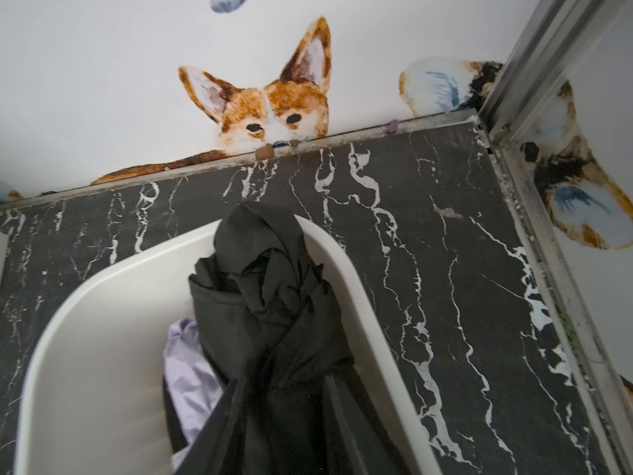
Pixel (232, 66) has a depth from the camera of 249 mm.
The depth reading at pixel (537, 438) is 202 mm.
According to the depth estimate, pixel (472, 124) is 296 mm from the camera.
